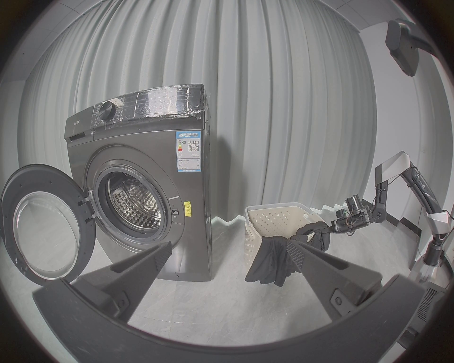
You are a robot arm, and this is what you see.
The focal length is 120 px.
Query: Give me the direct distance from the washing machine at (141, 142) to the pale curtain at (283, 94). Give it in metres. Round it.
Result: 0.98 metres.
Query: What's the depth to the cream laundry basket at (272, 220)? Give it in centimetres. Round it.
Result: 70 centimetres.
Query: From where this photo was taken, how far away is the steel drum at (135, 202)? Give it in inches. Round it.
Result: 23 inches.
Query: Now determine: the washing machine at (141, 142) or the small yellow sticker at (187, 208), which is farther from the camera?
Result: The small yellow sticker.
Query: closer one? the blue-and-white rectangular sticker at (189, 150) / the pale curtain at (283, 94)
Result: The blue-and-white rectangular sticker.
